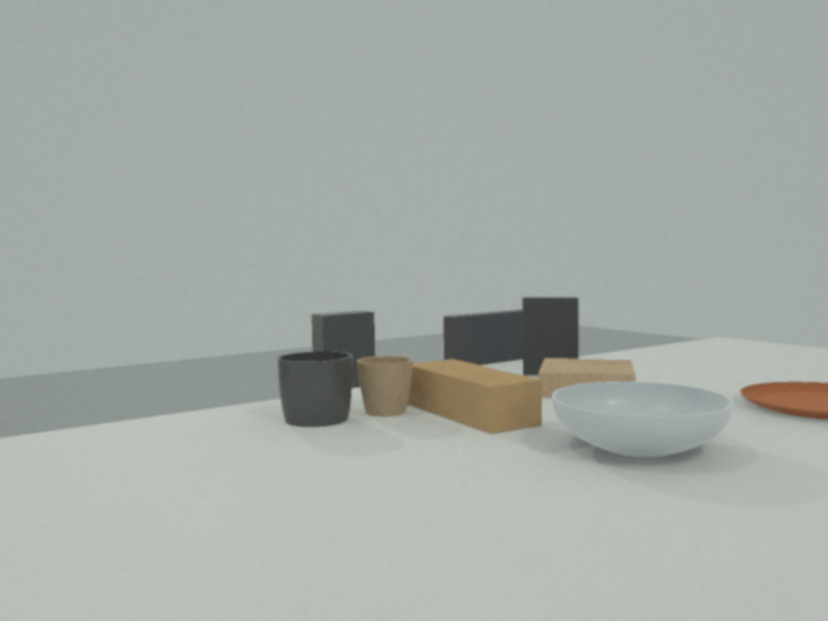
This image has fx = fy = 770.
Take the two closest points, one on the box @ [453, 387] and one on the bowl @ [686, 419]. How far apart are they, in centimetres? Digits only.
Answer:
3.0
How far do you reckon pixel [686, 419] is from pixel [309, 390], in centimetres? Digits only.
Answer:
28.2
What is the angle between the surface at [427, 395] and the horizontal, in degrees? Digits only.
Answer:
90
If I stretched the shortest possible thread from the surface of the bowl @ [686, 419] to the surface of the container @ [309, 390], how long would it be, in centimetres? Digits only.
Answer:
16.9
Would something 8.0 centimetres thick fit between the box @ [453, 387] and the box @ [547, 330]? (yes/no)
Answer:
yes
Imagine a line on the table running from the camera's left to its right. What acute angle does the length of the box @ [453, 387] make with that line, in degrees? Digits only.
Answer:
60
